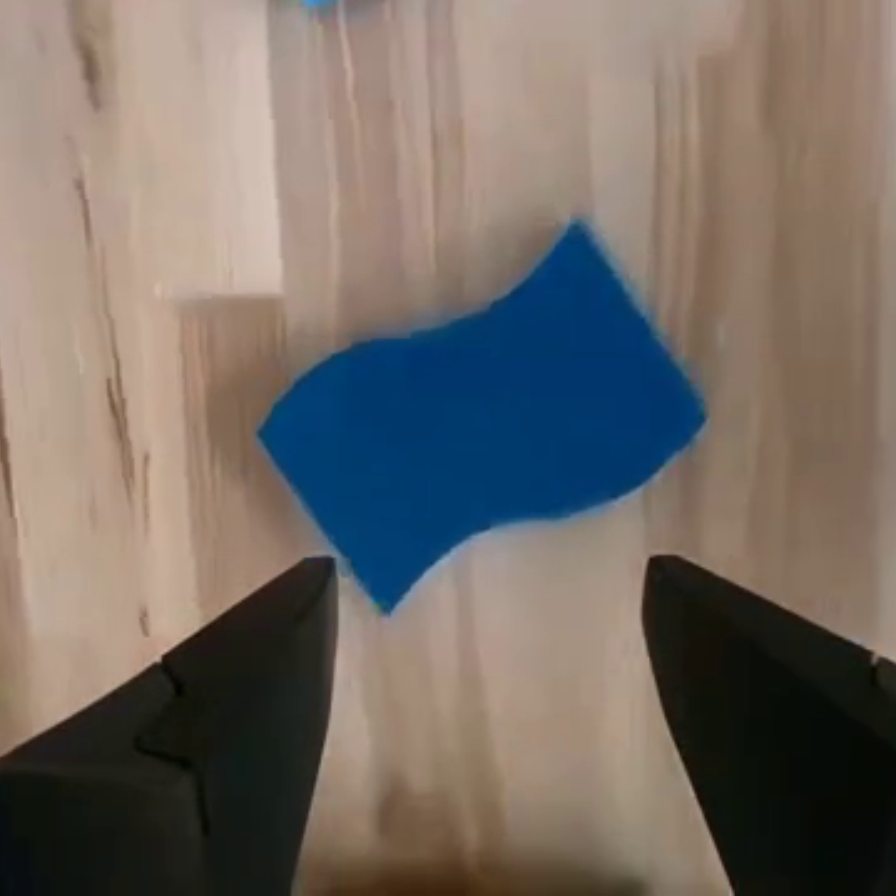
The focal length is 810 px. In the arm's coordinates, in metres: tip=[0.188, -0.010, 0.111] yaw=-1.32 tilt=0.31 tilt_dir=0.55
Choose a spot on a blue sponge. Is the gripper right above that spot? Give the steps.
Blue sponge: pixel (501, 419)
Spot straight below the gripper: (504, 494)
Gap right in the image ≈ -0.001 m
Gap up in the image ≈ 0.020 m
Image right, in the arm's axes = (cos(yaw), sin(yaw)) = (cos(-1.32), sin(-1.32)) = (0.248, -0.969)
Image up, in the arm's axes = (-sin(yaw), cos(yaw)) = (0.969, 0.248)
Move = gap right × image right + gap up × image up = -0.001 × (0.248, -0.969) + 0.020 × (0.969, 0.248) = (0.019, 0.006) m
Target = tip + move = (0.188, -0.010) + (0.019, 0.006) = (0.207, -0.004) m
Length of the move = √(0.019² + 0.006²) = 0.01992 m
Lined up (within 0.02 m)? 0.01992 < 0.02, so yes
